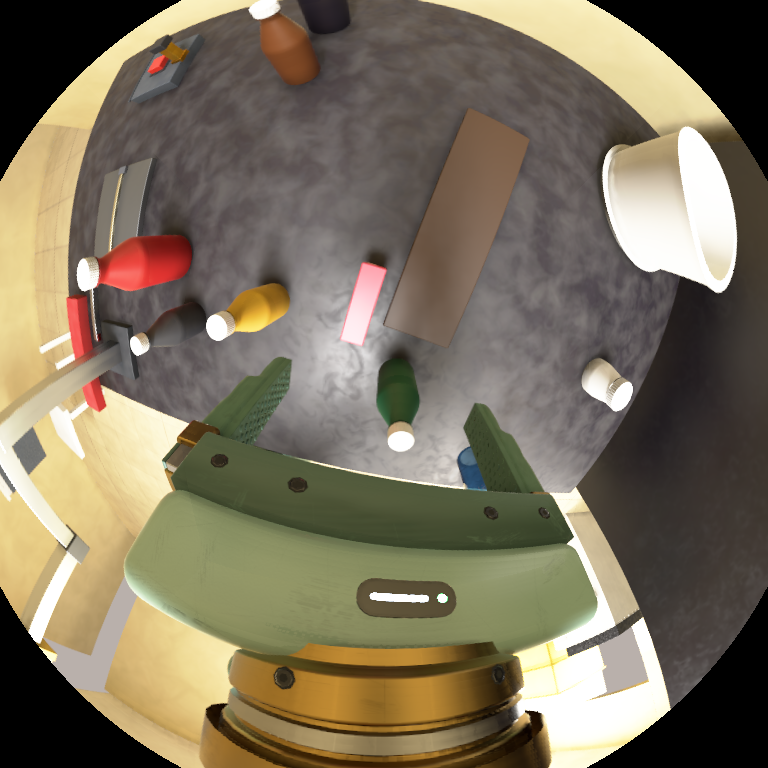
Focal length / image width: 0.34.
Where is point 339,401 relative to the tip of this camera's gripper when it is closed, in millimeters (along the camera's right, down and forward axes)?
(-71, 21, 265)

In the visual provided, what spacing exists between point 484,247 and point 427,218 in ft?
0.280

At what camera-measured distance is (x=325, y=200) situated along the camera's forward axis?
281mm

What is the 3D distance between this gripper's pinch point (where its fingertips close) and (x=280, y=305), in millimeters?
230

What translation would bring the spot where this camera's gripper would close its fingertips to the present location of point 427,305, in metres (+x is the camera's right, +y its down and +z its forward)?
(0.059, -0.113, 0.187)

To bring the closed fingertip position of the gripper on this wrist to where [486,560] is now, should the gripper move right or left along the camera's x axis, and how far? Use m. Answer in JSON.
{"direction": "right", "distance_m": 0.024}

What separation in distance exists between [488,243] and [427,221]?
87 millimetres

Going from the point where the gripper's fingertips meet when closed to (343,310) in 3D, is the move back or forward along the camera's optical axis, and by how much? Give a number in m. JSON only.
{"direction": "forward", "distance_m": 0.199}

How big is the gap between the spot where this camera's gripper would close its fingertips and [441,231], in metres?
0.260

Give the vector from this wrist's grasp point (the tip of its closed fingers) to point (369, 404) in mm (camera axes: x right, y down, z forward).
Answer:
(-23, 26, 267)

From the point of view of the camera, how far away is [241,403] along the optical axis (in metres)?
0.094

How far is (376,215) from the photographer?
0.292 meters

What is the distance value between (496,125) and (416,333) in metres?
0.343

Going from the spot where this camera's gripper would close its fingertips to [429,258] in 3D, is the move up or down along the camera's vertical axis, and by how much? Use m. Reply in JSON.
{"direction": "up", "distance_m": 0.171}

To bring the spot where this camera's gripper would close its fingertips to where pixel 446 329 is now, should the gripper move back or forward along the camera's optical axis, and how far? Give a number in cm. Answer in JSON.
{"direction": "forward", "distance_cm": 20.2}

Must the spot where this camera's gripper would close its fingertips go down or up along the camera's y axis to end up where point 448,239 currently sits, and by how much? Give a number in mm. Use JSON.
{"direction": "up", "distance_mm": 195}

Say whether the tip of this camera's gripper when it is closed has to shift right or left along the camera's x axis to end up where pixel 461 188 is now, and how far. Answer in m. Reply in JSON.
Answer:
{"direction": "right", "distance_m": 0.102}

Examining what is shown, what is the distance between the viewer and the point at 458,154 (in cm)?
24.1

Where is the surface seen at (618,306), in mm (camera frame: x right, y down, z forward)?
(430, -142, 328)

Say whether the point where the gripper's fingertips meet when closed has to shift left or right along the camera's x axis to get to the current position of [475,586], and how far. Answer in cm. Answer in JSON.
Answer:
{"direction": "right", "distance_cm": 1.9}
